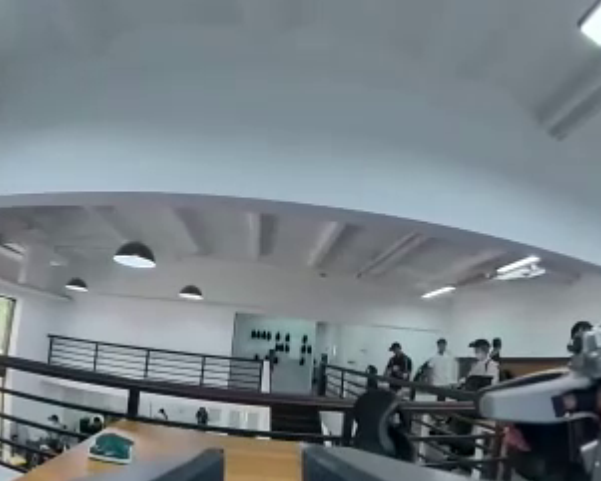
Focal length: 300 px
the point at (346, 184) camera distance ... 197.7 centimeters
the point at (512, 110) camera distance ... 260.3 centimeters
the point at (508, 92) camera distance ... 267.6 centimeters
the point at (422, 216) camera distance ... 198.8 centimeters
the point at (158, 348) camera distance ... 649.5 centimeters
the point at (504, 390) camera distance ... 22.6 centimeters
